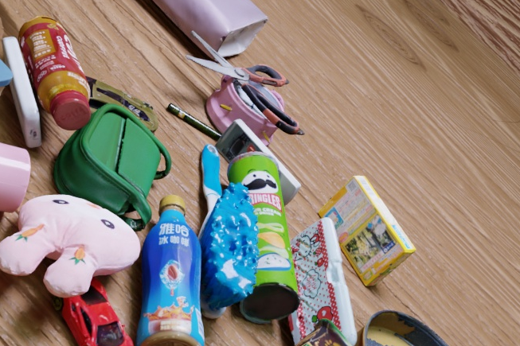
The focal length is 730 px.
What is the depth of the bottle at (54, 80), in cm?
82.8
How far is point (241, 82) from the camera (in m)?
1.07
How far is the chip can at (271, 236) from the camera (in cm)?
90.4
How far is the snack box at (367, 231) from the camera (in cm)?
105.4
